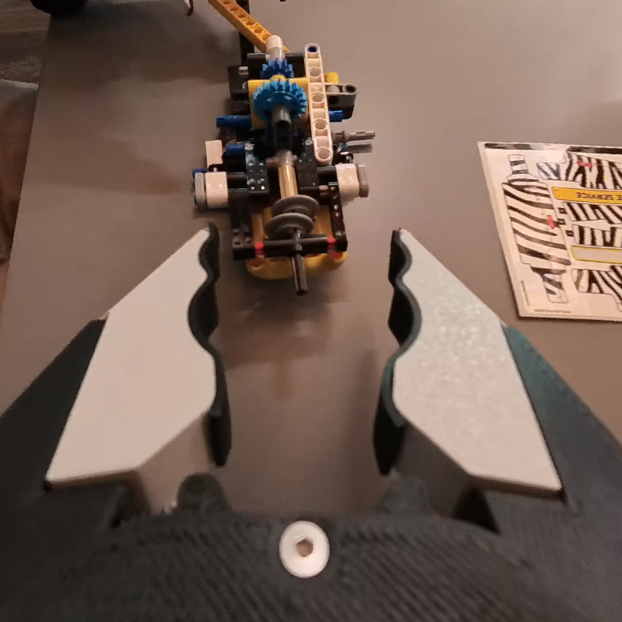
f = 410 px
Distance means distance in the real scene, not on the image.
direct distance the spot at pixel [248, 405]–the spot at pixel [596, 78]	28.6 centimetres
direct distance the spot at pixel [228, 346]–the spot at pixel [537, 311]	13.6 centimetres
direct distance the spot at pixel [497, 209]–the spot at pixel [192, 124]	16.9 centimetres
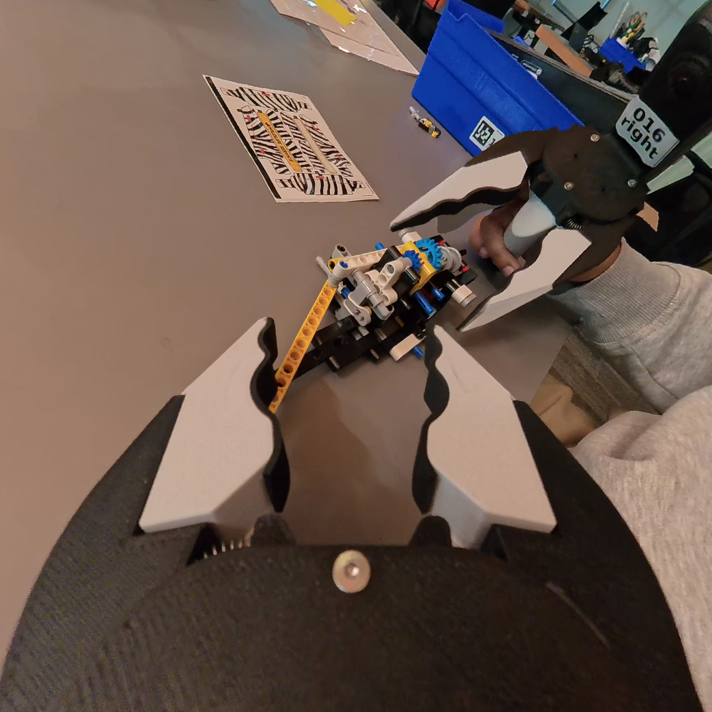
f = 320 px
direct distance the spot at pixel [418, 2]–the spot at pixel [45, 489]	273.7 centimetres
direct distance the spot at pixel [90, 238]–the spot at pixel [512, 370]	29.5 centimetres
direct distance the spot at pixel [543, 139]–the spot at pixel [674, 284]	16.4 centimetres
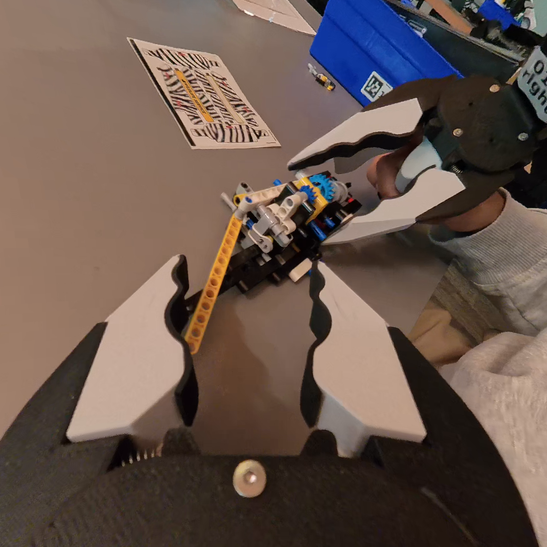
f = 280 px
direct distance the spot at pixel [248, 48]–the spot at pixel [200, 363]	42.6 centimetres
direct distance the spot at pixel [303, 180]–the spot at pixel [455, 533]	18.3 centimetres
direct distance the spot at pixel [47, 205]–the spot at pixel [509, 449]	29.8 centimetres
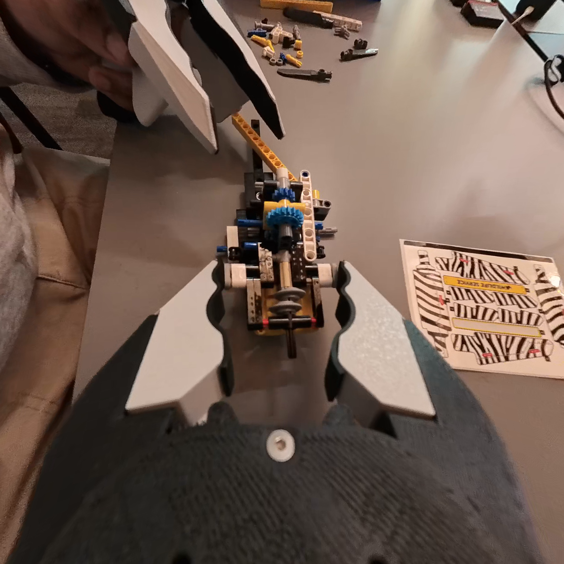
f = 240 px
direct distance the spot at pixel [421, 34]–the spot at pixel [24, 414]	61.3 centimetres
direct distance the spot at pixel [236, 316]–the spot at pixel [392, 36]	45.3 centimetres
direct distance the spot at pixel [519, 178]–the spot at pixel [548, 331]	17.1 centimetres
